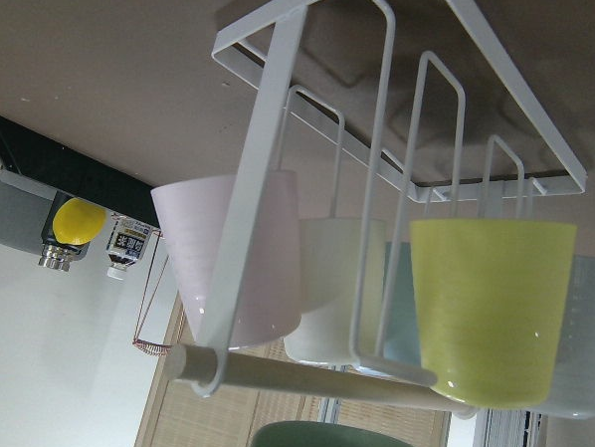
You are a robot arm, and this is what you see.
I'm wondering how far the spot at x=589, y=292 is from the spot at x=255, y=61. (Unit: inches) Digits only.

8.8

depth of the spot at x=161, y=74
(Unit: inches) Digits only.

12.5

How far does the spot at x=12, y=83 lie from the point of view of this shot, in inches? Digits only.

15.3

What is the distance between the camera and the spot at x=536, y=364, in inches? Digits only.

7.7

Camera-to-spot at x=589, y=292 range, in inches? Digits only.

9.2

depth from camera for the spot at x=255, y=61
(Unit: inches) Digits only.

10.9

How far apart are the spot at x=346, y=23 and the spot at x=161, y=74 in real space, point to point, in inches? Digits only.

5.8

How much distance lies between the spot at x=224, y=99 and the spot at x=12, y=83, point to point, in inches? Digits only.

7.7

